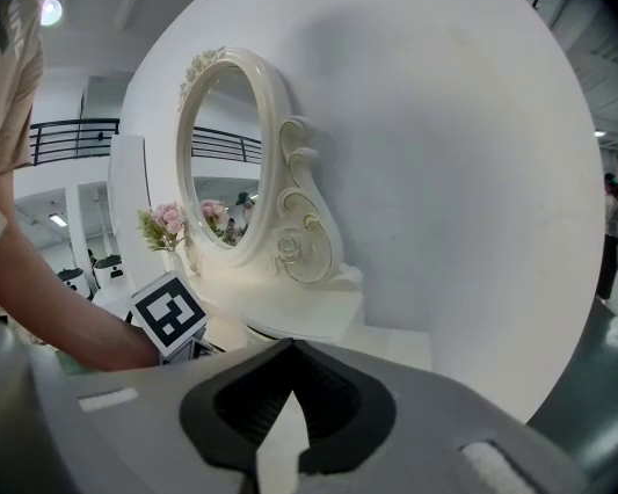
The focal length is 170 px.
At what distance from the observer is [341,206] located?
0.332 m

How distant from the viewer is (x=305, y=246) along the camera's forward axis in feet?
1.045

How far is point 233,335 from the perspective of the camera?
36.2cm

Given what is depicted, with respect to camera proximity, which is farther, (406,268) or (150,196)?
(150,196)

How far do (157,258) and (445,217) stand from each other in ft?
4.958

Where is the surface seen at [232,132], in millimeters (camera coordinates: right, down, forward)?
(-215, -335, 434)

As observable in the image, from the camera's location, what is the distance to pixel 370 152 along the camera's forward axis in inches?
11.17

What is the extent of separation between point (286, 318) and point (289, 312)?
0.055ft

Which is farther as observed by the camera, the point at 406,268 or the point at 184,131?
the point at 184,131

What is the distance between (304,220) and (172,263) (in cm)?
56.3

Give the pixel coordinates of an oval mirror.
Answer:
(226, 155)

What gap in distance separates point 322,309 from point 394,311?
0.156m

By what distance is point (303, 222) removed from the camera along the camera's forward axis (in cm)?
31.9

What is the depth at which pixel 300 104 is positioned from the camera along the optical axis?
31.6cm

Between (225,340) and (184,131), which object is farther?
(184,131)

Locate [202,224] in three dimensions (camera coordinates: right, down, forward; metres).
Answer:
(-0.389, -0.087, 0.577)

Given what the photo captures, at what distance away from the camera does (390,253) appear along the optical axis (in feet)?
0.999

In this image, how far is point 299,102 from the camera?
31.6cm
